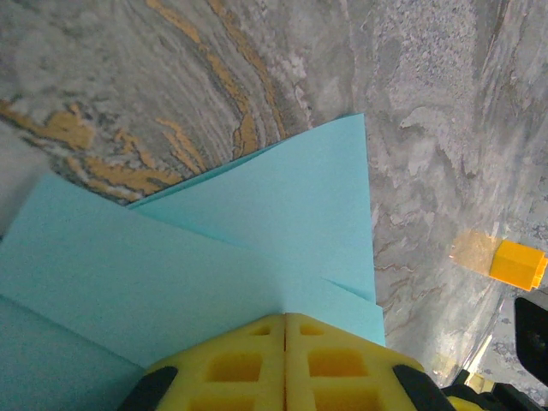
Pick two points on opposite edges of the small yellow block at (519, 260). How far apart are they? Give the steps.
Real size ~ 4.4 cm
Opposite edges: (511, 285), (525, 246)
Size in the image = sqrt((525 - 511)**2 + (285 - 246)**2) = 41 px
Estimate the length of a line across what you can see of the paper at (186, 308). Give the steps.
Real size ~ 2.5 cm
Opposite edges: (170, 353), (211, 240)
Size in the image = sqrt((211 - 170)**2 + (353 - 240)**2) = 120 px
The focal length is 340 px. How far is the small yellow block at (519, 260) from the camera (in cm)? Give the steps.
Depth = focal length * real size / size in the image = 340 * 4.4 / 41 = 36.5 cm
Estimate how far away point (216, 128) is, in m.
0.061
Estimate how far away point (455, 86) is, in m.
0.138
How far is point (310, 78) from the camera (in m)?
0.075
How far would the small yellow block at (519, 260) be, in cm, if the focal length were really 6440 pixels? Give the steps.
Depth = focal length * real size / size in the image = 6440 * 4.4 / 41 = 691.1 cm
